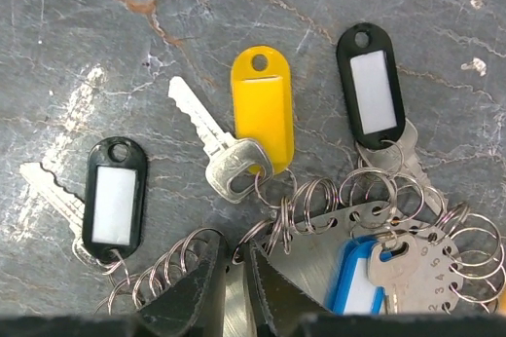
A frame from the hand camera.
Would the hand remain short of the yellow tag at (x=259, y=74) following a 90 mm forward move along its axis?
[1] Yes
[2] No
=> 2
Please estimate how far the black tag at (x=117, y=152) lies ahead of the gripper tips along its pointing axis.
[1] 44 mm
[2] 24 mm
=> 2
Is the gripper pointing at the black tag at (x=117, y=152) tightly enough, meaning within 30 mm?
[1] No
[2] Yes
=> 1
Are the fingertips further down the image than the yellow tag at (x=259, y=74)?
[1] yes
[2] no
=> 1
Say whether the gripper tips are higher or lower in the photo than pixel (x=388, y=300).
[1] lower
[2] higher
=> 2
